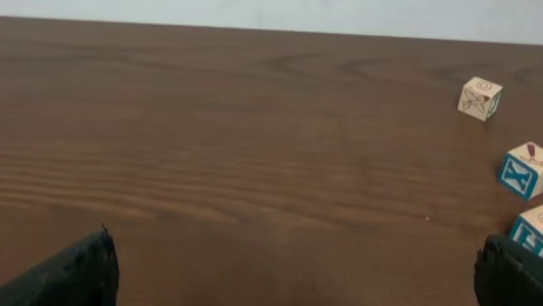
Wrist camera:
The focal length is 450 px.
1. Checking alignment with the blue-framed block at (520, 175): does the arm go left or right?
Looks like right.
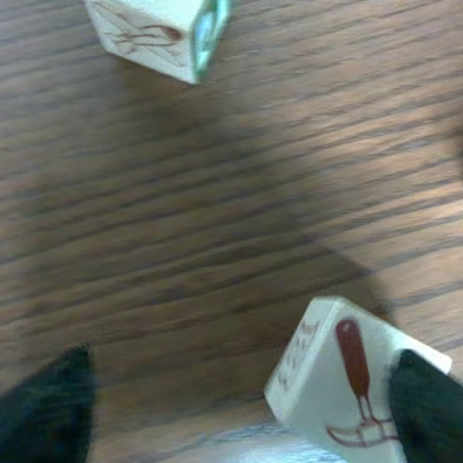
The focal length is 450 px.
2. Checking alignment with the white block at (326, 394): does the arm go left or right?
Looks like right.
